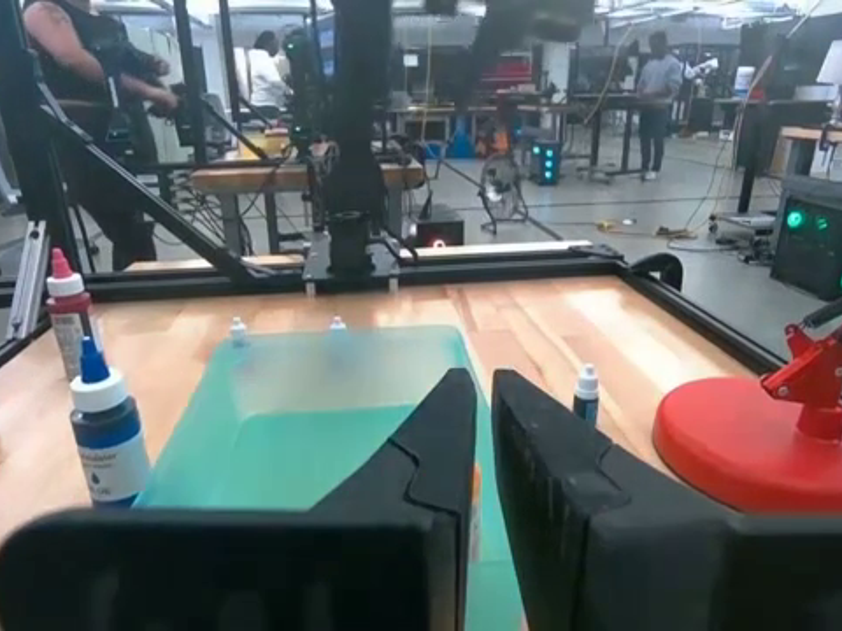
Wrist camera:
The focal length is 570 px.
After spinning the image half a turn, is the tall blue bottle at [104, 414] on the right-hand side?

yes

If the image were rotated by four quarter turns, would the tall blue bottle at [104, 414] sit on the right or left?

left

If you read the image row by row starting at the top edge, which of the red-capped bottle at [69, 298] or the tall blue bottle at [104, 414] comes up first?

the red-capped bottle

If each object's y is its pixel distance from the top edge of the image, which is farther from zero, the red-capped bottle at [69, 298] or the tall blue bottle at [104, 414]?

the tall blue bottle

